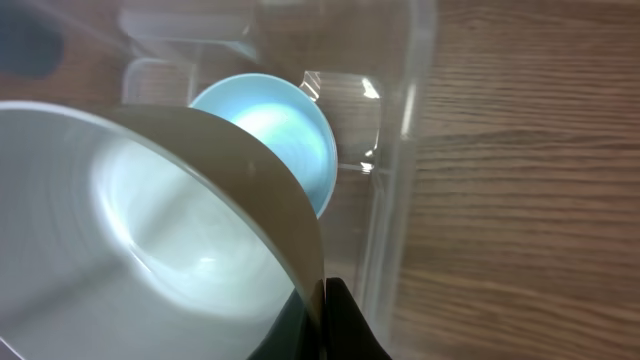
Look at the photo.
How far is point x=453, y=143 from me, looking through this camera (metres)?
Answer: 0.256 m
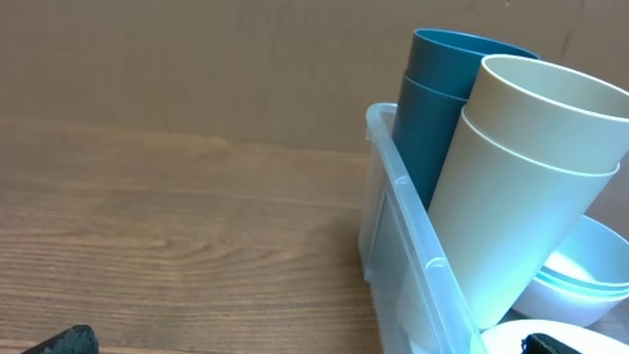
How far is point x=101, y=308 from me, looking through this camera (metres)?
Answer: 0.306 m
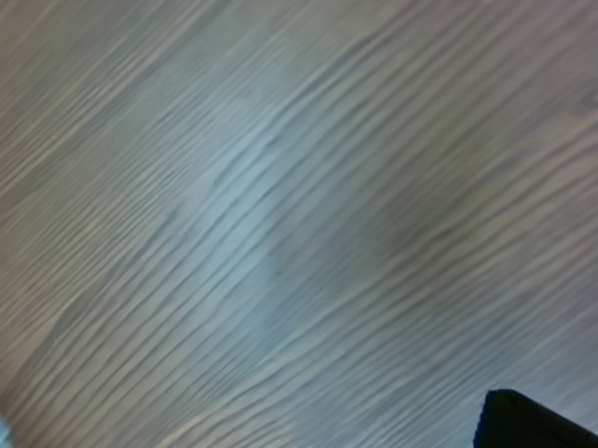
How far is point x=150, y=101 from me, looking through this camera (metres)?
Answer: 0.372 m
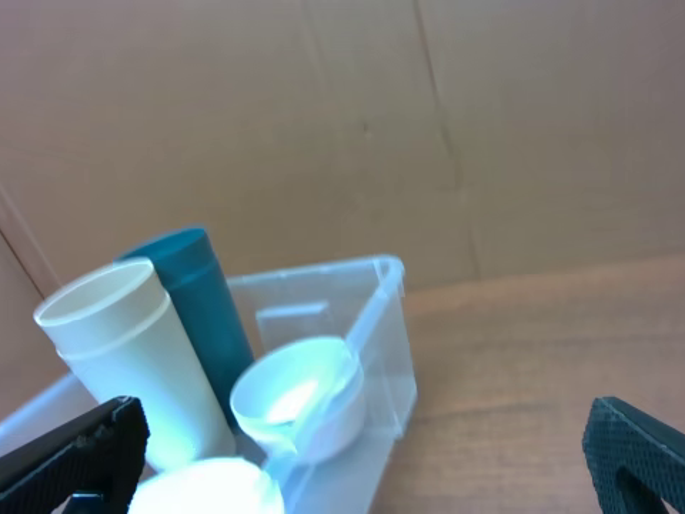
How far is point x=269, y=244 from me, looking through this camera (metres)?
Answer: 0.735 m
